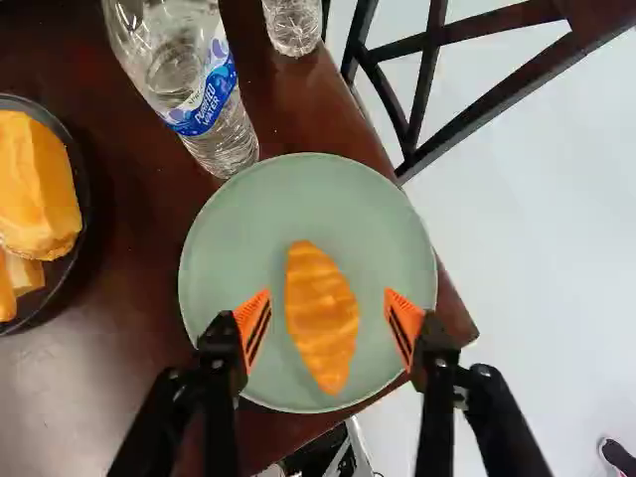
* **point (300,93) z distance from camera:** 27 centimetres
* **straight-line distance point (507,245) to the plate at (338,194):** 111 centimetres
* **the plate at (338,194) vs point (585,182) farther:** Point (585,182)
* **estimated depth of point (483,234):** 104 centimetres
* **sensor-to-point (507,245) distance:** 104 centimetres
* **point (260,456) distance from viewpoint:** 23 centimetres
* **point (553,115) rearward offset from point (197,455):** 90 centimetres
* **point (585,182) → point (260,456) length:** 166 centimetres
